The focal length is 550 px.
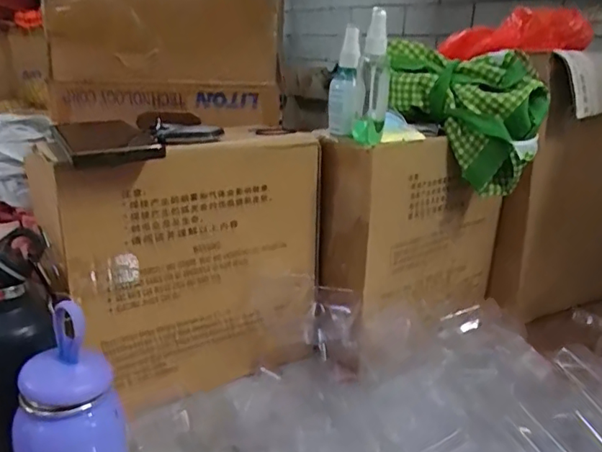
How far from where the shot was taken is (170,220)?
534 mm

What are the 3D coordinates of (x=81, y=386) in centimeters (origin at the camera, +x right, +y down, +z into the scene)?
(-14.8, 10.9, 37.0)

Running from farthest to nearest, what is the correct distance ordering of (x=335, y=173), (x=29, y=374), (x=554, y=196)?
1. (x=554, y=196)
2. (x=335, y=173)
3. (x=29, y=374)

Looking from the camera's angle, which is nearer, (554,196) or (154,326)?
(154,326)

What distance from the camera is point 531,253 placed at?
30.41 inches

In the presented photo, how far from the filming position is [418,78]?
0.678 meters

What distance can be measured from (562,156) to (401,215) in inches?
11.32

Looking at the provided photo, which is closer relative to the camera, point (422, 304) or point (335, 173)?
point (335, 173)

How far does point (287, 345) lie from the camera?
644mm

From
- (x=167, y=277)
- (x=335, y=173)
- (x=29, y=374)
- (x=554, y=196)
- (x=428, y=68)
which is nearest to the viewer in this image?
(x=29, y=374)

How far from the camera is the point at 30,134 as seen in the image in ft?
1.999

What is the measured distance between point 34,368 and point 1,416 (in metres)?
0.110

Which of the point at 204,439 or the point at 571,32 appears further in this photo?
the point at 571,32

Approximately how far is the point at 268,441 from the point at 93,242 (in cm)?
25.3

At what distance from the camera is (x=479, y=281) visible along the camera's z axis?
2.553ft

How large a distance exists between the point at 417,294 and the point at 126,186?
15.22 inches

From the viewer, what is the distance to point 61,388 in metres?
0.368

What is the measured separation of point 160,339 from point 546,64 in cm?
59.2

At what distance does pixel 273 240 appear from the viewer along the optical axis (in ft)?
1.994

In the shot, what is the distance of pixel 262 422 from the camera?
56.3cm

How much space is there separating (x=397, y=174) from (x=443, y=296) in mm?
210

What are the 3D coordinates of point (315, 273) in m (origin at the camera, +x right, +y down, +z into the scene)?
(0.016, 0.055, 0.641)

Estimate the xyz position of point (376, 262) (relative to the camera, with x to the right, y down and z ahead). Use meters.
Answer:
(0.087, 0.042, 0.630)
